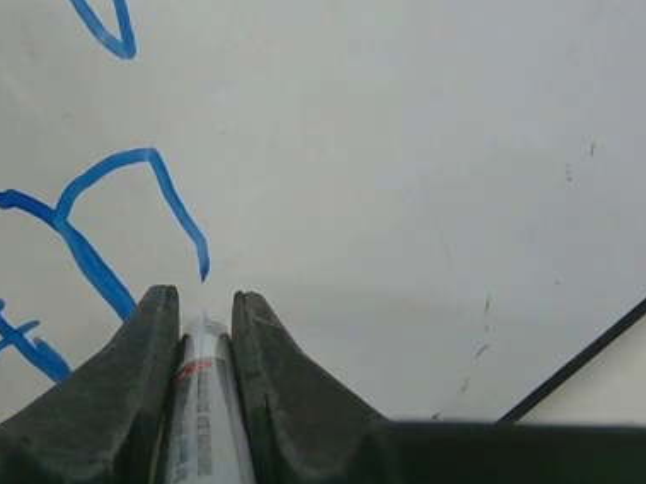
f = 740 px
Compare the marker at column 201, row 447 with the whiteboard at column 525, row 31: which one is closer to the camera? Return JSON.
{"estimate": "marker"}
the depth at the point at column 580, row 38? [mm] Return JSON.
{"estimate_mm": 216}
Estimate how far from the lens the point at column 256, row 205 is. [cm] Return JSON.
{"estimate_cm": 18.9}
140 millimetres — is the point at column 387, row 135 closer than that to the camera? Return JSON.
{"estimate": false}
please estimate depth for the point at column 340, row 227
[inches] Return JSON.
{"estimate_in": 8.0}
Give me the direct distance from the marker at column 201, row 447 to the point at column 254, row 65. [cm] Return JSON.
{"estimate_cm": 11.1}
